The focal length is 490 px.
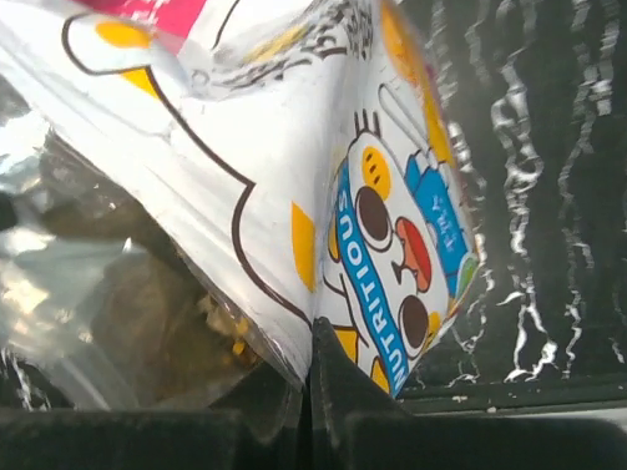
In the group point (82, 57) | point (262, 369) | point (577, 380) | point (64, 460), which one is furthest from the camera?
point (577, 380)

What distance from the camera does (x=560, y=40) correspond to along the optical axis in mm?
392

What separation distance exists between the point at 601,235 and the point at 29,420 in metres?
0.468

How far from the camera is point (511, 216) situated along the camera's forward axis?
41.8 cm

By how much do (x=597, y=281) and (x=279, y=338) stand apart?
0.405 m

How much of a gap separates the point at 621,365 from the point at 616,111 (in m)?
0.226

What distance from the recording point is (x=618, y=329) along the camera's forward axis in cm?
43.0

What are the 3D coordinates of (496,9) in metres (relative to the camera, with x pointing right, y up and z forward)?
(0.144, 0.177, 0.391)

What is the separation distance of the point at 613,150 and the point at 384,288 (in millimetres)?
328

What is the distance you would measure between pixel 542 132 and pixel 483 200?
0.234ft

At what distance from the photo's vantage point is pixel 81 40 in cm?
13.9

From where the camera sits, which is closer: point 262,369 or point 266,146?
point 262,369

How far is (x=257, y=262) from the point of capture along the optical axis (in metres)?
0.122

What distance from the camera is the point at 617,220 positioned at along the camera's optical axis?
414 millimetres

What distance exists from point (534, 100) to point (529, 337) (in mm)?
205

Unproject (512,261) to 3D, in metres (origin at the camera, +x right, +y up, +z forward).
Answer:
(0.174, -0.023, 0.425)

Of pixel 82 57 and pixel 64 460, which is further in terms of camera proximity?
pixel 82 57

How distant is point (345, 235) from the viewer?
167 mm

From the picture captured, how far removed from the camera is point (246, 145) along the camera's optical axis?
135 millimetres

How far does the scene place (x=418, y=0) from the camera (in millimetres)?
393

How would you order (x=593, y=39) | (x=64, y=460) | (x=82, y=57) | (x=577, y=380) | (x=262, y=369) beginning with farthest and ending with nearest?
1. (x=577, y=380)
2. (x=593, y=39)
3. (x=82, y=57)
4. (x=262, y=369)
5. (x=64, y=460)

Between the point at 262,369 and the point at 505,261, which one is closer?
the point at 262,369

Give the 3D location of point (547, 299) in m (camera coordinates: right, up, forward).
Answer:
(0.208, -0.058, 0.429)
